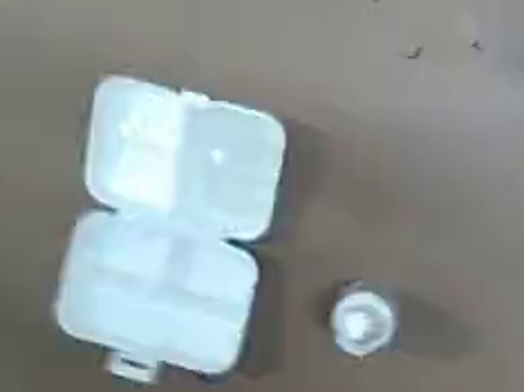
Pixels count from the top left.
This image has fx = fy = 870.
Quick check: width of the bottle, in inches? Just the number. 1.4
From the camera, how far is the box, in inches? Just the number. 19.7
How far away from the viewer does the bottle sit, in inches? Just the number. 18.2
